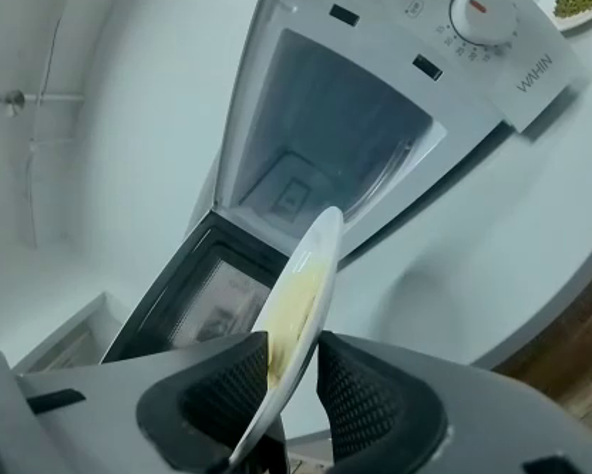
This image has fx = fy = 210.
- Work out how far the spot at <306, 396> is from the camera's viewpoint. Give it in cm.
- about 23.7 cm
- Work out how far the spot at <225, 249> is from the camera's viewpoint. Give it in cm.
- about 35.0 cm
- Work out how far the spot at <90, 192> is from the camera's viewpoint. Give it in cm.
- about 158.3 cm
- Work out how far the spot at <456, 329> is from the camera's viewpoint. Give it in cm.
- about 12.1 cm
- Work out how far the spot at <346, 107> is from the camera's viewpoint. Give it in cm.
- about 40.6 cm
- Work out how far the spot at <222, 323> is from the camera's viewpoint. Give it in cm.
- about 31.3 cm
